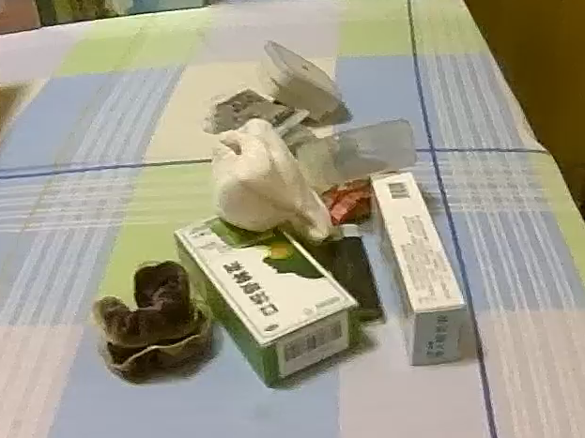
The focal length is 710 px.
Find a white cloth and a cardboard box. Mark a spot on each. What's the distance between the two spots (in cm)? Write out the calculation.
White cloth: at (261, 188), depth ≈ 37.5 cm
Cardboard box: at (287, 315), depth ≈ 35.2 cm
Offset across the image ≈ 6.9 cm
Depth offset = 37.5 − 35.2 = 2.3 cm
Distance = √(offset across the image² + depth offset²) = √(6.9² + 2.3²) = 7.3 cm
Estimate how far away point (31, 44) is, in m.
0.734
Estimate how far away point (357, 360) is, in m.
0.369
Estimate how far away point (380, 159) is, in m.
0.481
